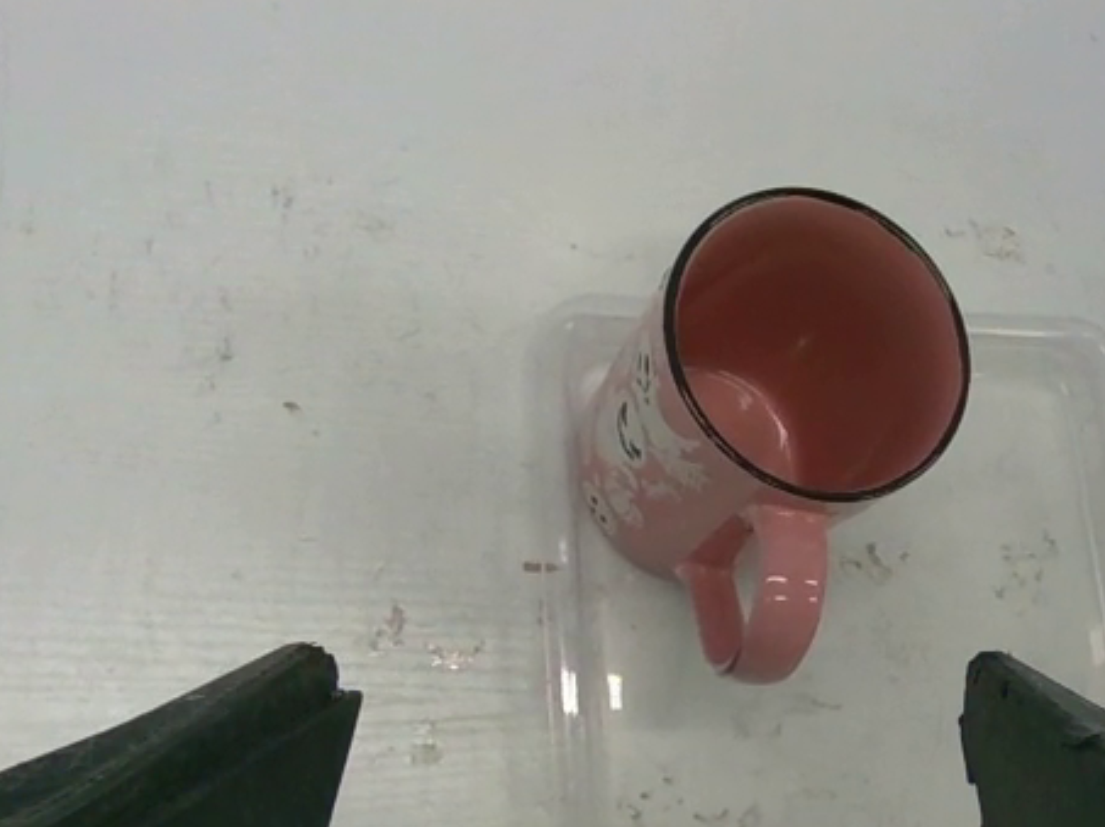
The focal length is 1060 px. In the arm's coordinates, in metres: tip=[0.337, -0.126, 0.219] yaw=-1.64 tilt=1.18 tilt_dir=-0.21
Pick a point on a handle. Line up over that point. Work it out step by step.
Handle: at (757, 642)
Where the gripper would land: (470, 769)
Gap right in the picture ≈ 0.058 m
Gap up in the picture ≈ 0.026 m
Picture right, in the arm's axes = (cos(yaw), sin(yaw)) = (cos(-1.64), sin(-1.64)) = (-0.069, -0.998)
Picture up, in the arm's axes = (-sin(yaw), cos(yaw)) = (0.998, -0.069)
Move = gap right * picture right + gap up * picture up = 0.058 * (-0.069, -0.998) + 0.026 * (0.998, -0.069) = (0.022, -0.060) m
New position = tip + move = (0.337, -0.126) + (0.022, -0.060) = (0.359, -0.186) m
Distance to move = sqrt(0.022^2 + (-0.060)^2) = 0.064 m
Lined up already (within 0.02 m)? 0.064 >= 0.02, so no
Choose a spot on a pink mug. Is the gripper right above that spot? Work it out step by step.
Pink mug: at (786, 381)
Where the gripper would land: (470, 769)
Gap right in the picture ≈ 0.097 m
Gap up in the picture ≈ 0.133 m
Picture right, in the arm's axes = (cos(yaw), sin(yaw)) = (cos(-1.64), sin(-1.64)) = (-0.069, -0.998)
Picture up, in the arm's axes = (-sin(yaw), cos(yaw)) = (0.998, -0.069)
Move = gap right * picture right + gap up * picture up = 0.097 * (-0.069, -0.998) + 0.133 * (0.998, -0.069) = (0.126, -0.106) m
New position = tip + move = (0.337, -0.126) + (0.126, -0.106) = (0.463, -0.232) m
Distance to move = sqrt(0.126^2 + (-0.106)^2) = 0.165 m
Lined up (within 0.02 m)? 0.165 >= 0.02, so no
